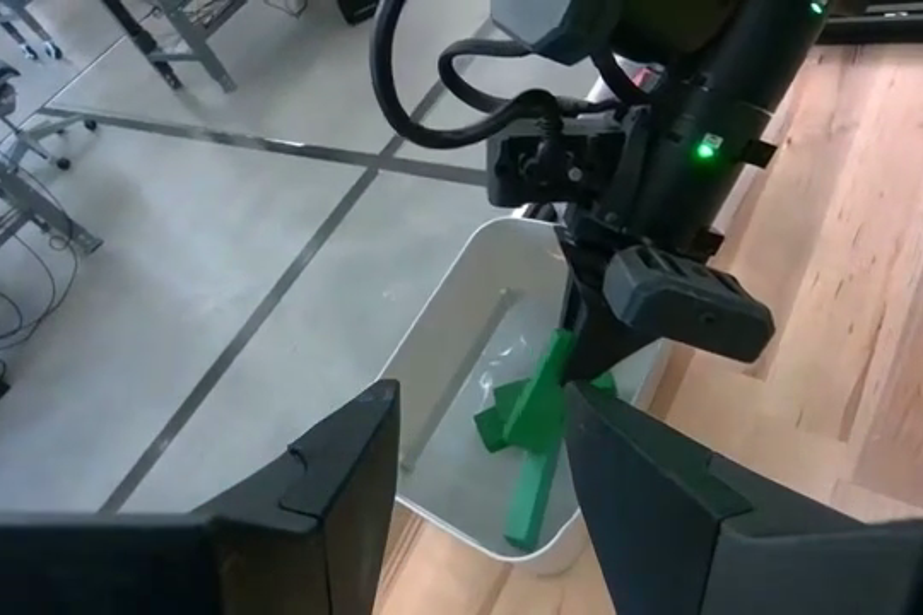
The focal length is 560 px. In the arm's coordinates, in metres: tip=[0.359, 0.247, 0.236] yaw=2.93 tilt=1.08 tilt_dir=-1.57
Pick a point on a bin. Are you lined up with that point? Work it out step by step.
Bin: pixel (455, 357)
Where the gripper would land if lowered vertically: below the image
Gap right in the image ~ -0.087 m
Gap up in the image ~ 0.173 m
Image right, in the arm's axes = (cos(yaw), sin(yaw)) = (cos(2.93), sin(2.93)) = (-0.978, 0.210)
Image up, in the arm's axes = (-sin(yaw), cos(yaw)) = (-0.210, -0.978)
Move = gap right * image right + gap up * image up = -0.087 * (-0.978, 0.210) + 0.173 * (-0.210, -0.978) = (0.049, -0.187) m
Goal = tip + move = (0.359, 0.247) + (0.049, -0.187) = (0.408, 0.060) m
Distance to move = sqrt(0.049**2 + (-0.187)**2) = 0.193 m
Lined up (within 0.02 m)? 0.193 >= 0.02, so no
